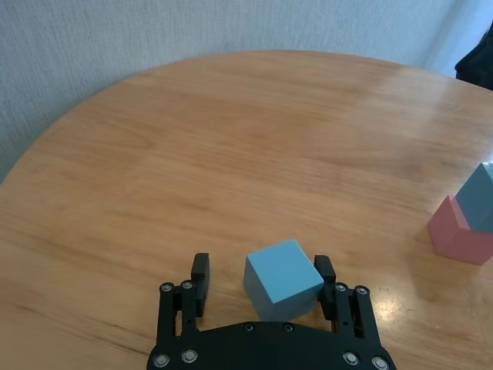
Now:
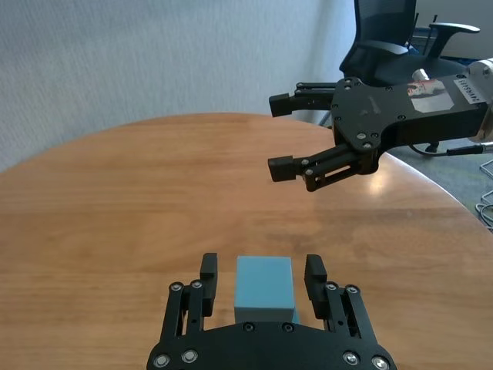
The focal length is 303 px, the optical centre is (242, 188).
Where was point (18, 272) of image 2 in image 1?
[201, 135]
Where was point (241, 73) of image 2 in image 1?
[367, 40]
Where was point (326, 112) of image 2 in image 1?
hidden
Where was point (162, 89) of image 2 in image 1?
[303, 32]
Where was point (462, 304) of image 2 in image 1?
out of view
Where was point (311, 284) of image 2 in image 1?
on the gripper
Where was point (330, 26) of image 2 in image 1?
[460, 16]
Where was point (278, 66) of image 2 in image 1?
[399, 45]
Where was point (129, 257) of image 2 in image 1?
[302, 146]
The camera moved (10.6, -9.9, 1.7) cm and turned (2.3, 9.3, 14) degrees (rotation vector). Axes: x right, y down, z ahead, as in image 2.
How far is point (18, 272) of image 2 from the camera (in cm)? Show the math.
Same point in image 1: (201, 135)
Lens distortion: small
With the camera's turn undone = (201, 135) rotated by (-2.3, -9.3, -14) degrees = (139, 164)
Shift in x = 139 - 18 = 121 px
Pixels from centre = 139 - 242 = -103 px
Depth = (focal length · move right - pixels from centre · move ahead) / shift = (303 · 10.6 - (-103) · 1.7) / 121 = (3211.8 - (-175.1)) / 121 = 3386.9 / 121 = 28.0 cm
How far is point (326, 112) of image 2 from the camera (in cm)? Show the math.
Same point in image 1: hidden, so can't triangulate
Depth ≈ 206.9 cm
